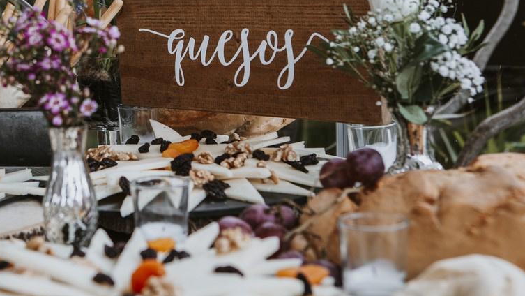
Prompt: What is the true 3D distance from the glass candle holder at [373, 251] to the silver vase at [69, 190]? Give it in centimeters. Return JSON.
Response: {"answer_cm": 31.3}

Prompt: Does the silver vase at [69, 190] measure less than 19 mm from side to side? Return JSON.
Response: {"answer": false}

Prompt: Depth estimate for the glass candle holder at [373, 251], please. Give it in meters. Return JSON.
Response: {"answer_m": 1.072}

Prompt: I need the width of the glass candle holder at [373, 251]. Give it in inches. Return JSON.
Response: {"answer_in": 2.2}

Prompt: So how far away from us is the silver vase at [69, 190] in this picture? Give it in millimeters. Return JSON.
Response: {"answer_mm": 1237}

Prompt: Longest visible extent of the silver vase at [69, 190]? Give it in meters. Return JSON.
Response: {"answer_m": 0.113}

